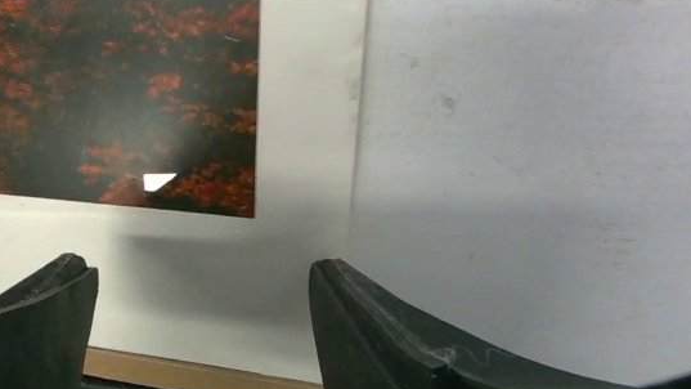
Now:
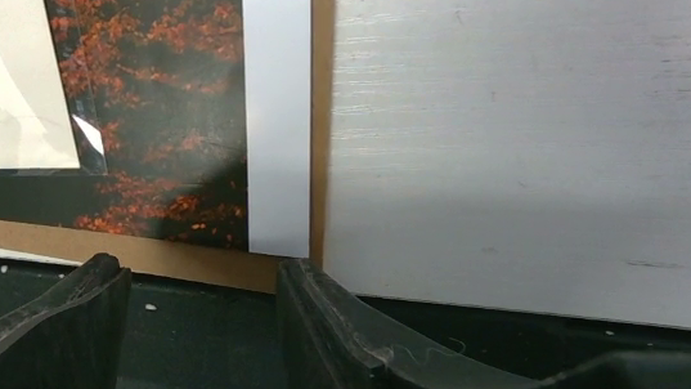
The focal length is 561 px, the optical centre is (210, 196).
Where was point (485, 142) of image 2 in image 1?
[462, 292]
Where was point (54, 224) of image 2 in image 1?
hidden
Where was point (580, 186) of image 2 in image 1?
[536, 329]
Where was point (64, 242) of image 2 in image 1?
hidden
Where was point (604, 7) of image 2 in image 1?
[557, 198]
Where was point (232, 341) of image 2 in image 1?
out of view
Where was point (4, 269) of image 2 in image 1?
hidden
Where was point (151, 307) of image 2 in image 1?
out of view
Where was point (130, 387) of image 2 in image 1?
out of view
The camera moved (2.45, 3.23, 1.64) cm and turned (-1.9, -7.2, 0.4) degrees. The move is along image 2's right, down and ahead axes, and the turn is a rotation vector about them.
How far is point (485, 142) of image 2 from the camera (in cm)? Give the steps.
Match in image 1: (462, 292)
Lens distortion: small
Corrected for the turn = (462, 292) rotated by (1.9, 7.2, -0.4) degrees = (551, 277)
Shift in y = 277 − 142 = 135 px
Pixels from centre = 277 − 196 = 81 px
Depth = (focal length × move down − pixels from centre × move ahead) ÷ shift = (561 × 3.23 − 81 × 1.64) ÷ 135 = (1812.03 − 132.84) ÷ 135 = 1679.19 ÷ 135 = 12.4 cm
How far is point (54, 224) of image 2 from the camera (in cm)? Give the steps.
Match in image 1: hidden, so can't triangulate
Depth ≈ 17.6 cm
